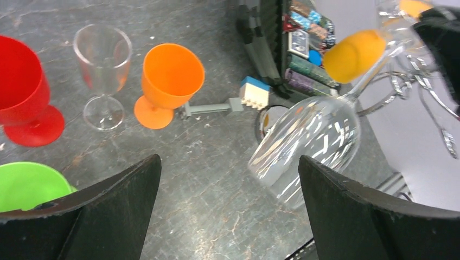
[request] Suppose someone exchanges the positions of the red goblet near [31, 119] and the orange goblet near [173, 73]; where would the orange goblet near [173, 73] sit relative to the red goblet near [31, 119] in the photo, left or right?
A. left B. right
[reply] A. left
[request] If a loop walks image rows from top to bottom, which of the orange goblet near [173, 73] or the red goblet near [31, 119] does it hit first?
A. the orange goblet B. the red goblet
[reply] A. the orange goblet
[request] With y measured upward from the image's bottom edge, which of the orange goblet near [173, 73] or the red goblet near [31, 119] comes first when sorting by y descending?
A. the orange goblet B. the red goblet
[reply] A. the orange goblet
